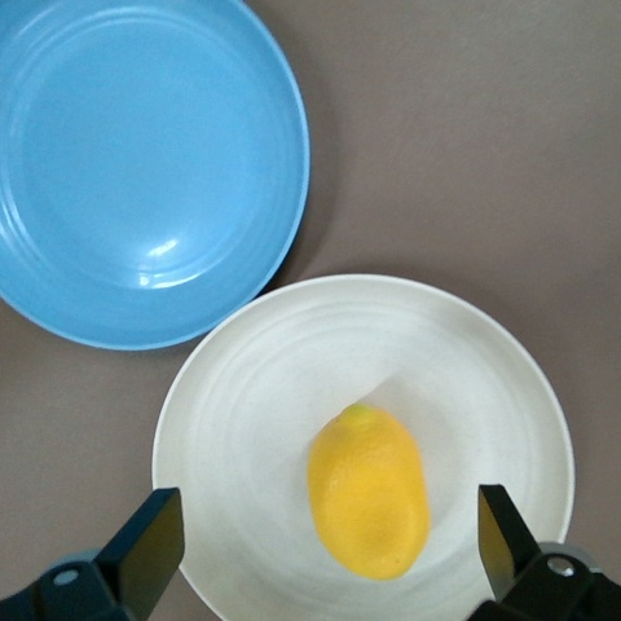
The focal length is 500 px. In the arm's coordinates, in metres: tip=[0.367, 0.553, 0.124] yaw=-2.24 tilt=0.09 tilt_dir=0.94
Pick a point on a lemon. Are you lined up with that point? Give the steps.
Lemon: pixel (365, 478)
Where the gripper would land: (357, 409)
Gap right in the picture ≈ 0.006 m
Gap up in the picture ≈ -0.024 m
Picture right, in the arm's axes = (cos(yaw), sin(yaw)) = (cos(-2.24), sin(-2.24)) = (-0.620, -0.784)
Picture up, in the arm's axes = (-sin(yaw), cos(yaw)) = (0.784, -0.620)
Move = gap right × picture right + gap up × picture up = 0.006 × (-0.620, -0.784) + (-0.024) × (0.784, -0.620) = (-0.023, 0.010) m
New position = tip + move = (0.367, 0.553) + (-0.023, 0.010) = (0.344, 0.563) m
Distance to move = √((-0.023)² + 0.010²) = 0.025 m
Lined up (within 0.02 m)? 0.025 ≥ 0.02, so no
